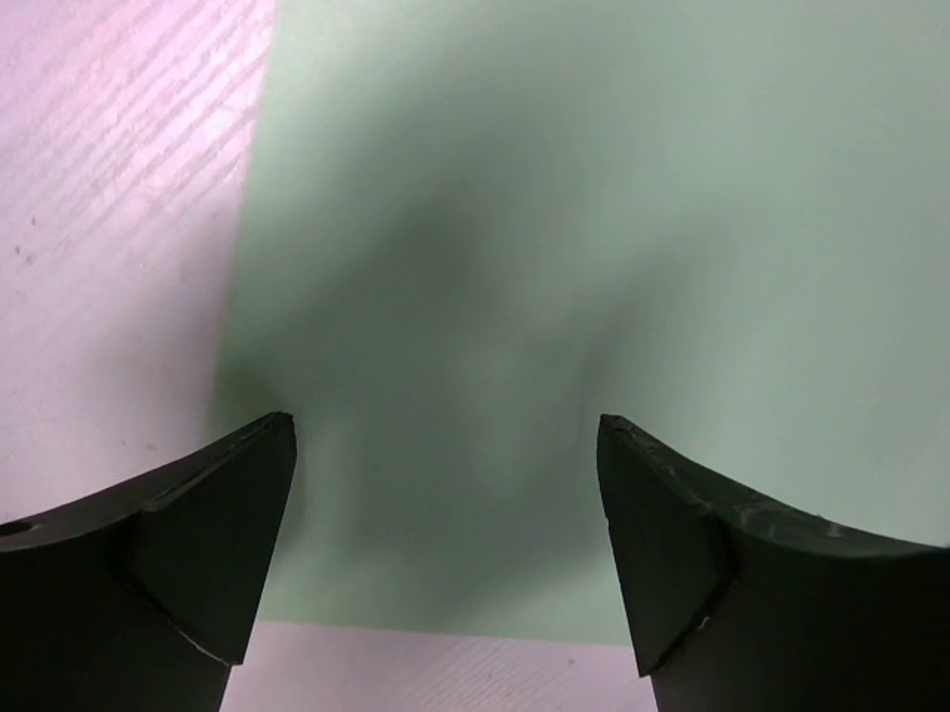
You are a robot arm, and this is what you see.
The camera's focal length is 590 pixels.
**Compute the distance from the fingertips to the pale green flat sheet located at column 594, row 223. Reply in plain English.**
The pale green flat sheet located at column 594, row 223 sits 6.5 cm from the gripper's fingertips.

